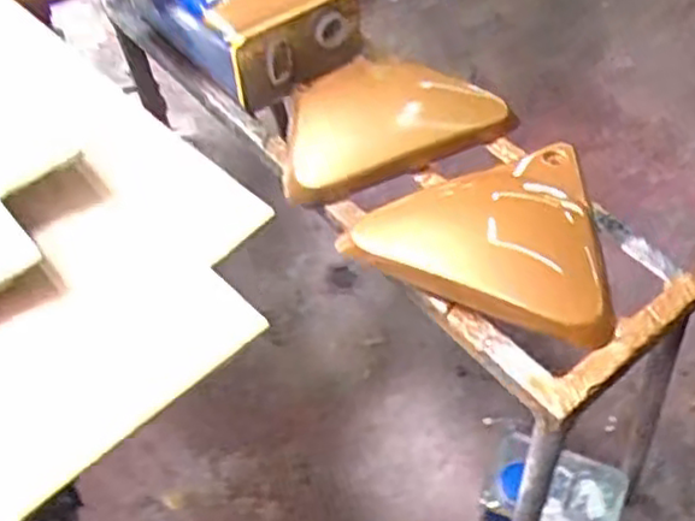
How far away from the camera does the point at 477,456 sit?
1.25m

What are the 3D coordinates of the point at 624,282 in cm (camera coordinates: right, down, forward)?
(45.3, 3.6, 132.5)

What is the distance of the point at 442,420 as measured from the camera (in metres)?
1.30

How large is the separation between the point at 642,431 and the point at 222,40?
2.344 ft

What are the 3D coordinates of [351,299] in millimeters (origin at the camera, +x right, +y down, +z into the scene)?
(7, 65, 1411)

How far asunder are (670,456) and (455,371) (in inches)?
13.86

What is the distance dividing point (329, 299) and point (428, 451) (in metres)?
0.31

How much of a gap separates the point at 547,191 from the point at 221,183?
1.273 ft

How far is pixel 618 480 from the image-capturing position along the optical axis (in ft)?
3.25

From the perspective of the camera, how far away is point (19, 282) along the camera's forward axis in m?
0.55

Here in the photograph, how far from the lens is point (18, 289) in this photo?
552 millimetres

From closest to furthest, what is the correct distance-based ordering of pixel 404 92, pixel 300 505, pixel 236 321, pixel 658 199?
pixel 236 321 → pixel 404 92 → pixel 300 505 → pixel 658 199

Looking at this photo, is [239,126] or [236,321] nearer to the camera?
[236,321]

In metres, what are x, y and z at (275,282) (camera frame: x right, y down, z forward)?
(-0.125, 0.038, 1.482)

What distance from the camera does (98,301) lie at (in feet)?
1.89

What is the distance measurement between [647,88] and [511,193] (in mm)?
994

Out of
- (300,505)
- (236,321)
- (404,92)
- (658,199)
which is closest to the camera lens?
(236,321)

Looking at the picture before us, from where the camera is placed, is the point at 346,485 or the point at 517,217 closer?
the point at 517,217

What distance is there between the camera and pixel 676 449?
4.037 ft

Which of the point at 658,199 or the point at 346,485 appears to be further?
the point at 658,199

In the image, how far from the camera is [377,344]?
1383mm

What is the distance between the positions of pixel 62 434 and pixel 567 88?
4.631 feet

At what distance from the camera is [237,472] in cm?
132.0
